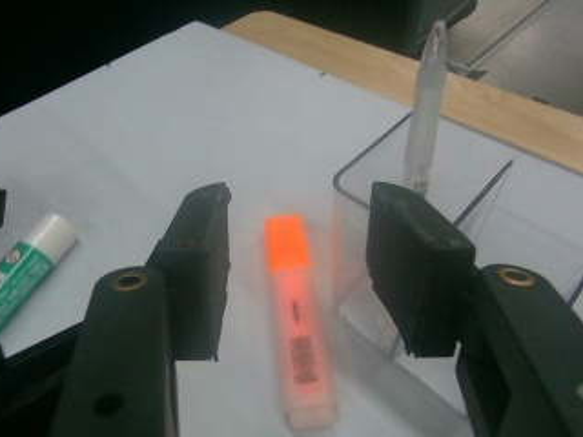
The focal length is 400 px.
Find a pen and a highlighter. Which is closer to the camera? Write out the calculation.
Pen: at (430, 73), depth ≈ 15.4 cm
Highlighter: at (301, 350), depth ≈ 19.5 cm
Compare the depths: 15.4 < 19.5
Closer: pen
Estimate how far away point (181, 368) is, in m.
0.21
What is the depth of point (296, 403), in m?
0.18
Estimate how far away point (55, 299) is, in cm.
24.3
